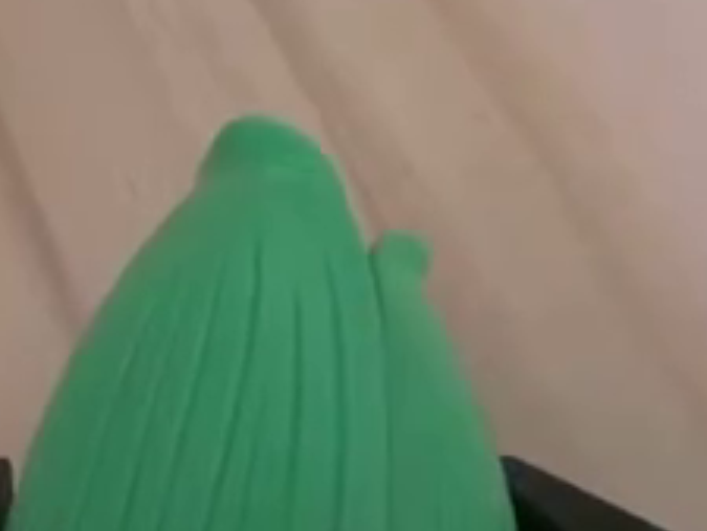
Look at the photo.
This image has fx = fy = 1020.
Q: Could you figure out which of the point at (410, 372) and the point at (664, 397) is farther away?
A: point at (664, 397)
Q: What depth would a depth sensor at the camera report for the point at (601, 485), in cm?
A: 12.7
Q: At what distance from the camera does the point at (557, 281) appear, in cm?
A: 13.5
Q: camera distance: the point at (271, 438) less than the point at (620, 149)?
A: Yes
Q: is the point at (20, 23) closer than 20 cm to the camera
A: Yes
